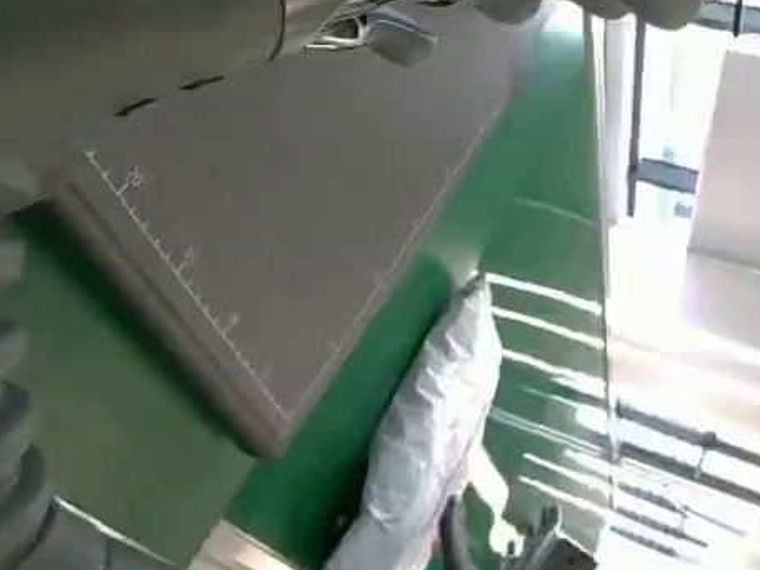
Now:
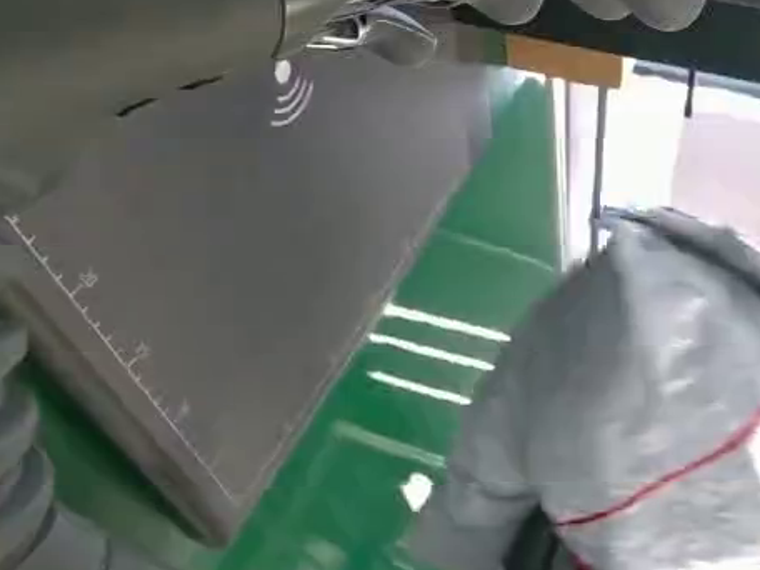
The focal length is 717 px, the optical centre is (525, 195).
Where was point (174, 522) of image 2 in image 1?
[228, 436]
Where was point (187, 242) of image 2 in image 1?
[232, 150]
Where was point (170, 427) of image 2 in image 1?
[221, 338]
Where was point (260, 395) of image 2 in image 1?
[308, 314]
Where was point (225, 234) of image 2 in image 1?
[269, 145]
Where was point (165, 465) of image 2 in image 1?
[218, 376]
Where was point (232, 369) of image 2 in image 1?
[280, 284]
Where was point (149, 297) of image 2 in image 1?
[196, 203]
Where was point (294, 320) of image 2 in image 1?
[339, 240]
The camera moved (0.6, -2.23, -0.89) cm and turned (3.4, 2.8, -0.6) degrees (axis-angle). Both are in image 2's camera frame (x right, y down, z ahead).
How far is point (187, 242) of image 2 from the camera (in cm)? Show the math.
Same point in image 1: (232, 150)
Lens distortion: small
Corrected for the turn = (232, 150) rotated by (-3.4, -2.8, 0.6) degrees = (191, 189)
Disparity in y = 189 - 242 = -53 px
Pixels from centre = 189 - 195 = -6 px
Depth = (focal length · move down - pixels from centre · move ahead) / disparity = (717 · (-2.23) - (-6) · (-0.89)) / (-53) = (-1598.91 - 5.34) / (-53) = -1604.25 / (-53) = 30.3 cm
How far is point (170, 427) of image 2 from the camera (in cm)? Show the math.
Same point in image 1: (221, 338)
Lens distortion: small
Corrected for the turn = (221, 338) rotated by (-3.4, -2.8, 0.6) degrees = (172, 383)
Disparity in y = 383 - 427 = -44 px
Pixels from centre = 383 - 195 = 188 px
Depth = (focal length · move down - pixels from centre · move ahead) / disparity = (717 · (-2.23) - 188 · (-0.89)) / (-44) = (-1598.91 - (-167.32)) / (-44) = -1431.59 / (-44) = 32.5 cm
